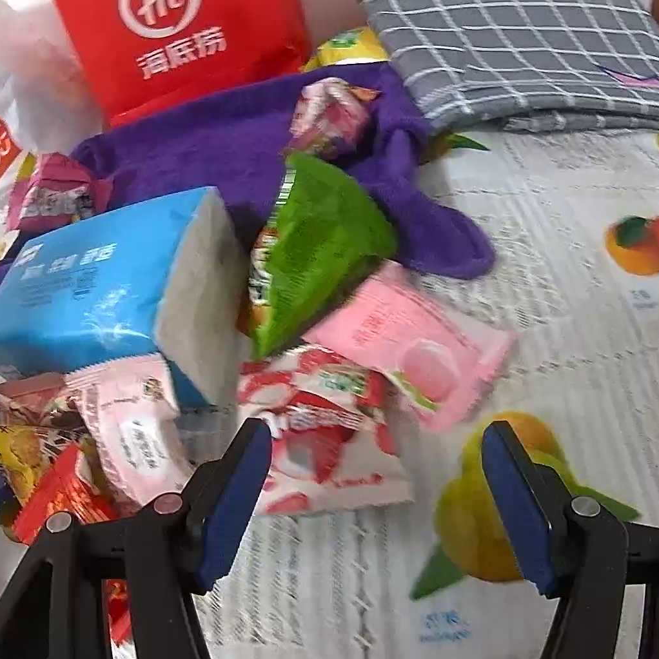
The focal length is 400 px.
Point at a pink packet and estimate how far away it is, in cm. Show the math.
Pixel: (438, 355)
Edge pixels: (354, 293), (482, 389)
Span in the image = √((482 - 354)² + (389 - 293)²) = 160 px
Actual span ≈ 6.4 cm
Depth = focal length · actual span / span in the image = 400 · 6.4 / 160 = 16.0 cm
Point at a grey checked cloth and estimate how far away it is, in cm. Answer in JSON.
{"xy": [531, 50], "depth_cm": 28.1}
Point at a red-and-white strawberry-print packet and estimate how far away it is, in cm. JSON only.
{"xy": [334, 457], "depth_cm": 13.0}
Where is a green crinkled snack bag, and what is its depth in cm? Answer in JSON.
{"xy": [324, 239], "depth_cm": 15.6}
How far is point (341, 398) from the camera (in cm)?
14.4
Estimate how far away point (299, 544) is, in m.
0.126
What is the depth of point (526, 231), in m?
0.202
